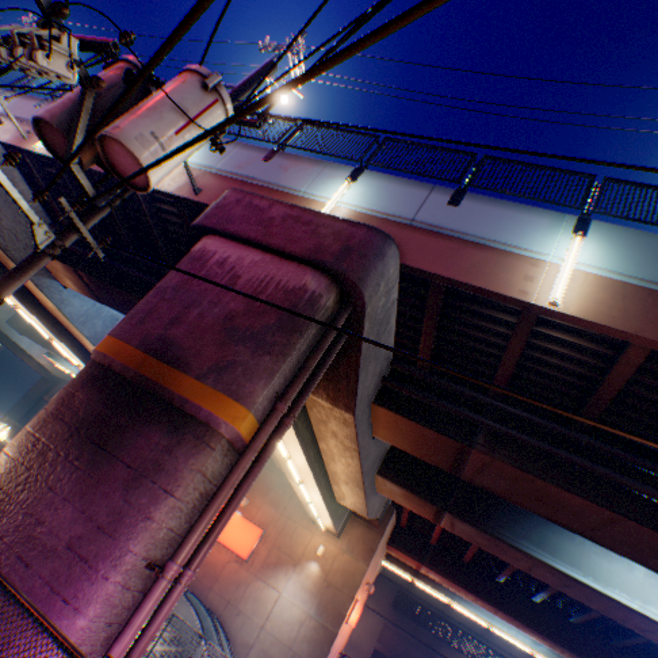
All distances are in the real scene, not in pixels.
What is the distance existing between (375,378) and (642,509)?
19.2ft

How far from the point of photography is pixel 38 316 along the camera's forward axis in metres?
18.4

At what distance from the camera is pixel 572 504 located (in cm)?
948

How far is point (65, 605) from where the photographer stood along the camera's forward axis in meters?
5.05

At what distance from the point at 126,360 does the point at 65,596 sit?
3.34 meters

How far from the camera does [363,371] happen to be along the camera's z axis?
9.11 m

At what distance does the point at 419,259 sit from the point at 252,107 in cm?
700

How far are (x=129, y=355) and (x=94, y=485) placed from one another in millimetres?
2119

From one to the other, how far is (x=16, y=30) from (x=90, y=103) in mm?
913

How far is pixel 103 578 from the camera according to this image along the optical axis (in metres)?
5.22

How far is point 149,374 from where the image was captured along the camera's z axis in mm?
6843

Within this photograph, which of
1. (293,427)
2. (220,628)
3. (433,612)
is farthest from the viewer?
(433,612)

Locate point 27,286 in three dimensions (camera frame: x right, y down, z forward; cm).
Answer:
(-1240, -176, 1740)

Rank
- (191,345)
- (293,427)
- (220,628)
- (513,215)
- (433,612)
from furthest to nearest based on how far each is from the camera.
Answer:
(433,612), (220,628), (293,427), (513,215), (191,345)

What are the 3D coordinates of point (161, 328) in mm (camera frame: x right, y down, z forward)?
(-2896, -13, 7391)

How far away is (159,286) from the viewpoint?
8.09 meters

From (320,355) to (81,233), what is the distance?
3959mm

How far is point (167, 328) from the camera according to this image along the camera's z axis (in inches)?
290

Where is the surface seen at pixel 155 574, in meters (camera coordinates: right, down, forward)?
(-2.26, 3.19, 5.53)

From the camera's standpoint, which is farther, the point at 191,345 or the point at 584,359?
the point at 584,359

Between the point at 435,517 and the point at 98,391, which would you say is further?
the point at 435,517

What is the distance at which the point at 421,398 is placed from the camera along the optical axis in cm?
1037

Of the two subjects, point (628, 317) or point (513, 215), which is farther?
point (513, 215)
